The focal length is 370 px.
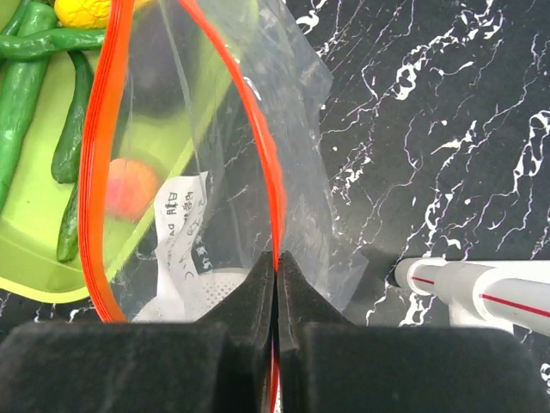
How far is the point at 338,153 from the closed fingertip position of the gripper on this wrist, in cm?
28.1

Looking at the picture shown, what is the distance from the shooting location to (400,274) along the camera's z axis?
15.20 inches

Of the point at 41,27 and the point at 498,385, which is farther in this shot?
the point at 41,27

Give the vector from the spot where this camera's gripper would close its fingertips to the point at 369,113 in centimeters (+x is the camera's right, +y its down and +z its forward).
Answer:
(11.2, -12.4, 26.9)

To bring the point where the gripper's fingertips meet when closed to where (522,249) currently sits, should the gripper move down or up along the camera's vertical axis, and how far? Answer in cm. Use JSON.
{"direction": "down", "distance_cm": 3.0}

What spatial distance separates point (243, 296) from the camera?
9.6cm

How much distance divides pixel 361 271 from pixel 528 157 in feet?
0.81

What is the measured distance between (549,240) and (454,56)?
0.24 metres

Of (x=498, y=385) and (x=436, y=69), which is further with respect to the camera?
(x=436, y=69)

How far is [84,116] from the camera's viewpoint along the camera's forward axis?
35.9 centimetres

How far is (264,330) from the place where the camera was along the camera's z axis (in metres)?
0.07

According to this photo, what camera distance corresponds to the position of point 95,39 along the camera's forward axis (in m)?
0.37

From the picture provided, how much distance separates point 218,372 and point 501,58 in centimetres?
53.1

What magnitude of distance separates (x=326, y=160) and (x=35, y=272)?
29.7cm

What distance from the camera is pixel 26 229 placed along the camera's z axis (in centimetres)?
35.9

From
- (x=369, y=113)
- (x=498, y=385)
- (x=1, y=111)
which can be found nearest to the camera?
(x=498, y=385)

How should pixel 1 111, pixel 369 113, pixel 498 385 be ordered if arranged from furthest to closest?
1. pixel 369 113
2. pixel 1 111
3. pixel 498 385

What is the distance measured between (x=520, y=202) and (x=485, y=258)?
80mm

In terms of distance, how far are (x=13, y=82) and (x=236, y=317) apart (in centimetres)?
38.5

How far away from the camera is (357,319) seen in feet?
1.29

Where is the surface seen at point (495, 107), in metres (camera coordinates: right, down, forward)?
(0.262, -0.118, 0.436)

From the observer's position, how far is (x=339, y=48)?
42.2cm

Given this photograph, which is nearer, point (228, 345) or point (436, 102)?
point (228, 345)

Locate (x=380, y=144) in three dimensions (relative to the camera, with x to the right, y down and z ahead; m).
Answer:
(0.118, -0.069, 0.415)

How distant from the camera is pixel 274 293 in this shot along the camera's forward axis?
103mm

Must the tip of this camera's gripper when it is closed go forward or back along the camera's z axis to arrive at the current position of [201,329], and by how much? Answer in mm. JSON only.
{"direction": "back", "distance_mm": 114}

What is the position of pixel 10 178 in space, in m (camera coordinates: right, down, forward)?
(-0.250, -0.026, 0.354)
